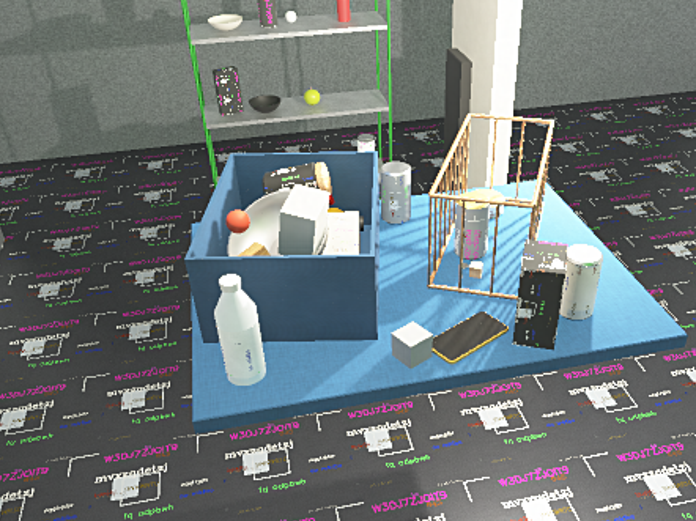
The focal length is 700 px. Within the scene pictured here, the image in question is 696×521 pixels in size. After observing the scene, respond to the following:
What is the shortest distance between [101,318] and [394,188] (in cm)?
175.9

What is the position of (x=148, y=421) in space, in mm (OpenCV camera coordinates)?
(-653, 529, 2325)

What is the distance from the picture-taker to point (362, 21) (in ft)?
8.919

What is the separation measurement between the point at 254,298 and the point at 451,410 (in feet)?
4.263

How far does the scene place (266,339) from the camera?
120.6 cm

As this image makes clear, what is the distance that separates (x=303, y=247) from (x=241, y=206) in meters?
0.383

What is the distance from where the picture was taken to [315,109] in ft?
9.322

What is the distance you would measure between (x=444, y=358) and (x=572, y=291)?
25.4cm

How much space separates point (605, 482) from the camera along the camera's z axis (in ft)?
6.537

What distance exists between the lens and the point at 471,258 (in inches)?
54.61

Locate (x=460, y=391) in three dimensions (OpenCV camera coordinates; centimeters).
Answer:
(38.4, 44.6, 235.5)

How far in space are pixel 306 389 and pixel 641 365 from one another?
171.7cm

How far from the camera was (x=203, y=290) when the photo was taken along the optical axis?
115.7cm

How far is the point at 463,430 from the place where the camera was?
2.202m

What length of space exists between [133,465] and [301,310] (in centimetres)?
127.7

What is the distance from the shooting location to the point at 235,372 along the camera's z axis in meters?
1.106

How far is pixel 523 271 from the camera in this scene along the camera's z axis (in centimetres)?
108.4

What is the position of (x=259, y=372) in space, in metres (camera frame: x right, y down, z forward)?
(-0.141, 0.178, 1.118)
